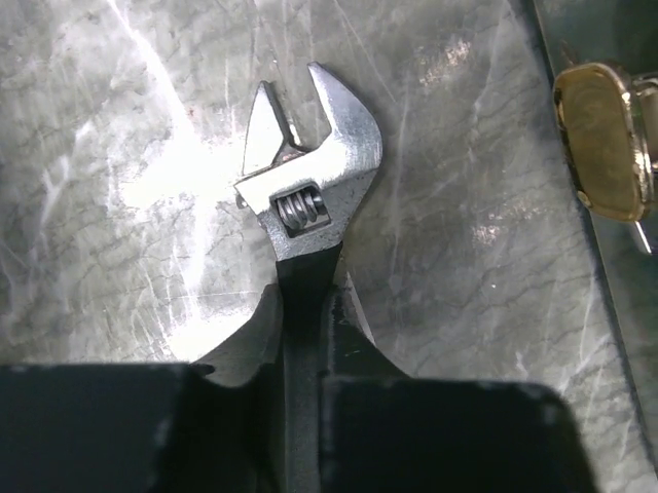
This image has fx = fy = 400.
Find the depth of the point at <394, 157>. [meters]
0.140
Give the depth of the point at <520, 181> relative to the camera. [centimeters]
14.2
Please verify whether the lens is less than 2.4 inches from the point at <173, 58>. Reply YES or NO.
NO.
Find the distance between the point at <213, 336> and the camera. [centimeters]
15.8
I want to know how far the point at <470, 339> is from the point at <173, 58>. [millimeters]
148
